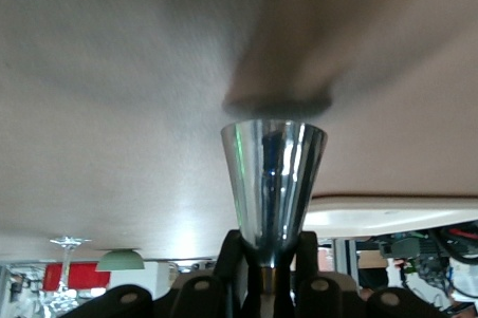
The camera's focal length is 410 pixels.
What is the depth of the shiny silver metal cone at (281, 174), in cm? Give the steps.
Physical size: about 4.5 cm
Endpoints: (271, 119), (295, 245)
Size in pixels = sqrt((295 - 271)^2 + (245 - 119)^2) = 128 px
Depth = focal length * physical size / size in pixels = 410 * 4.5 / 128 = 14.4 cm
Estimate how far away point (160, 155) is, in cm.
21.5
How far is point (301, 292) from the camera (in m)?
0.12
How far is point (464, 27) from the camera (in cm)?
10.8
